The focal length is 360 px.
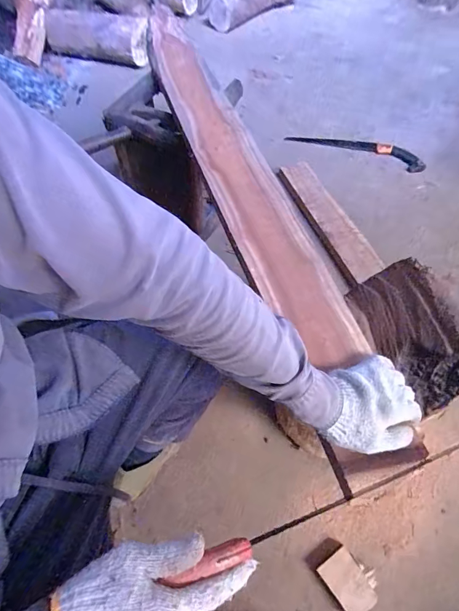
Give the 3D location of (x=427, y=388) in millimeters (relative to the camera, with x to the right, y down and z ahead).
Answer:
(329, 140, 576)

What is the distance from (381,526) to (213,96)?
1063 millimetres

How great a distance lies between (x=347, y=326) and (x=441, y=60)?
6.689 ft

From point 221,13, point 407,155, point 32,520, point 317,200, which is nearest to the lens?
point 32,520

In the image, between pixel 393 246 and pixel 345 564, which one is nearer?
pixel 345 564

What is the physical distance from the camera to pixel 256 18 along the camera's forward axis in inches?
79.99

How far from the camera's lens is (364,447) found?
425 mm

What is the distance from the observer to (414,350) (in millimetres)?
605

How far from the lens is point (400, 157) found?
1.35m

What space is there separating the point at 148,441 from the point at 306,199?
933 millimetres

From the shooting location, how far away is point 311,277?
61.0cm

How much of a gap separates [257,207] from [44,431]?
512 mm

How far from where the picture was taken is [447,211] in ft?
4.14

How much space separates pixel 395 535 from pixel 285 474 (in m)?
0.26

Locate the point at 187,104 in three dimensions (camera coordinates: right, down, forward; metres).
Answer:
(-0.093, -0.459, 0.898)

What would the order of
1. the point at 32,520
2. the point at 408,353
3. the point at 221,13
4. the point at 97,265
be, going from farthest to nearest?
the point at 221,13
the point at 408,353
the point at 32,520
the point at 97,265

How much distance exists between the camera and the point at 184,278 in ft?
1.02

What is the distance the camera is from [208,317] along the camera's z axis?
0.33 metres

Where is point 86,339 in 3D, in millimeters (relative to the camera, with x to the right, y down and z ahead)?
(-200, 51, 521)

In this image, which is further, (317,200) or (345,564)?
(317,200)

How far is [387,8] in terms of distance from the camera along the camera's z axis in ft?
7.34

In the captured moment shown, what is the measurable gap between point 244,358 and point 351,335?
0.25 m
